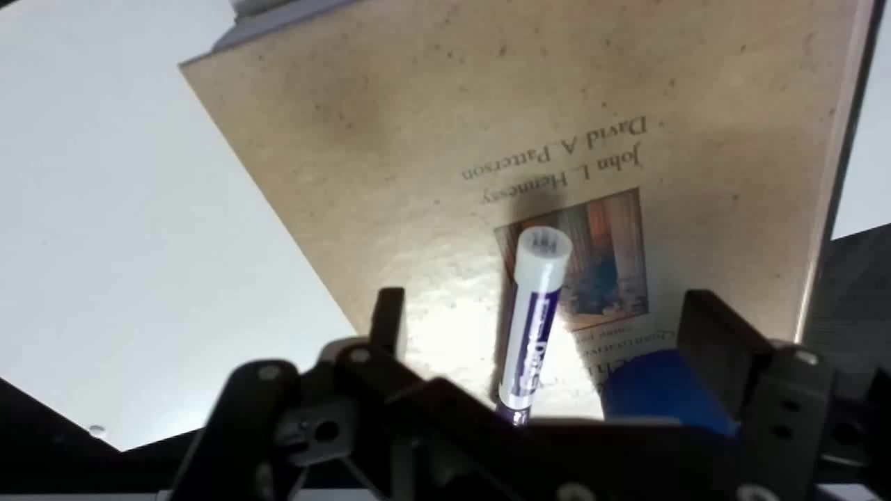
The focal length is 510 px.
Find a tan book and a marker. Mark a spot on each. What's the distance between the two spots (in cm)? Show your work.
Tan book: at (437, 124), depth ≈ 15.7 cm
Marker: at (543, 244), depth ≈ 17.7 cm
Difference across the image ≈ 5.2 cm
Depth difference = 17.7 - 15.7 = 2.0 cm
Distance = √(difference across the image² + depth difference²) = √(5.2² + 2.0²) = 5.6 cm
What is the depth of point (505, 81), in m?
0.150
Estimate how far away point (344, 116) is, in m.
0.153
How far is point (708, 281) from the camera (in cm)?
21.0
